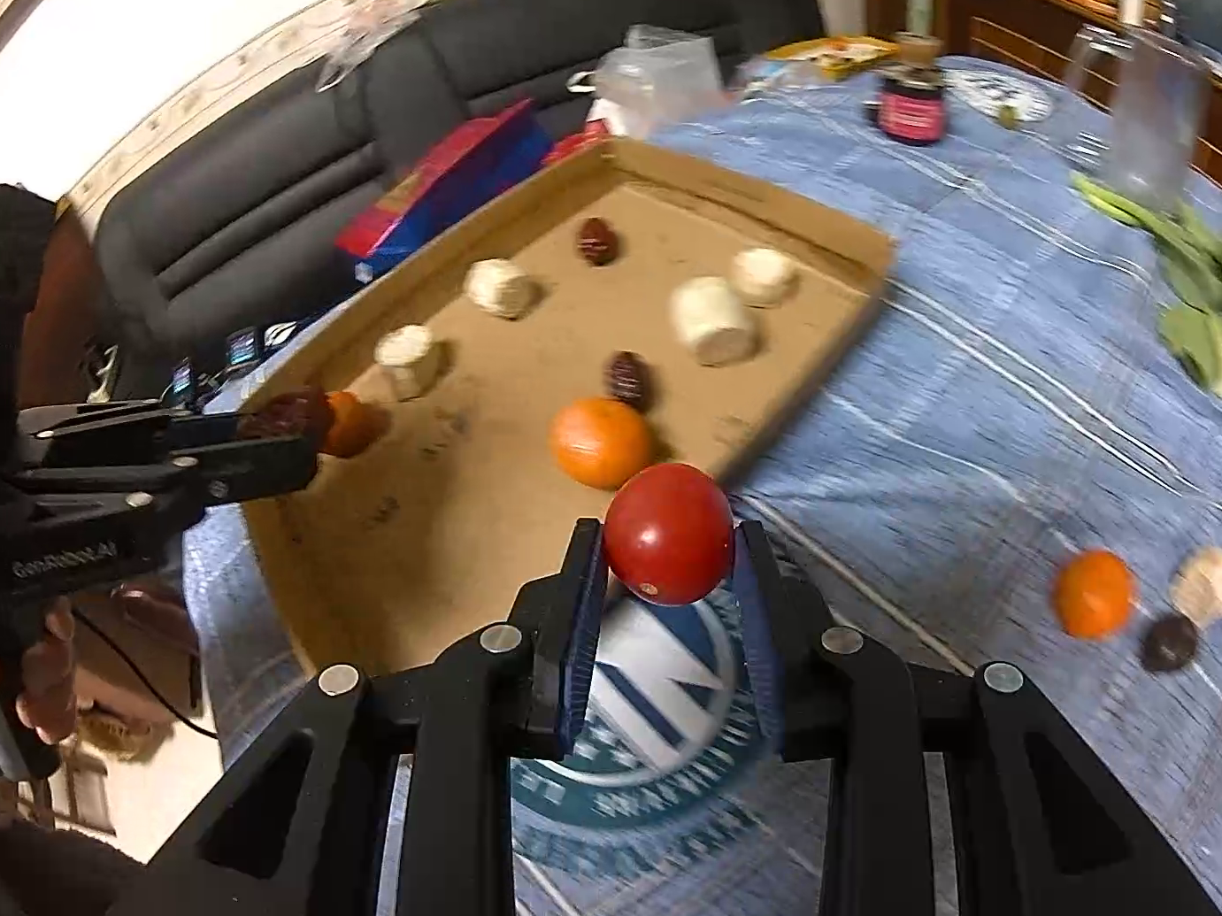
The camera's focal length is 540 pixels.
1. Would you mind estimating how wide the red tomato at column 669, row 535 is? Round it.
Roughly 3 centimeters.
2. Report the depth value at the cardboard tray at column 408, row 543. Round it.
21 centimeters or so.
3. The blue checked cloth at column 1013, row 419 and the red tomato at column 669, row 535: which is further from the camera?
It would be the blue checked cloth.
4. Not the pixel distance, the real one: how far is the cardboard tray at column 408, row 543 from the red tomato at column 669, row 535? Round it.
Estimated: 15 centimeters.
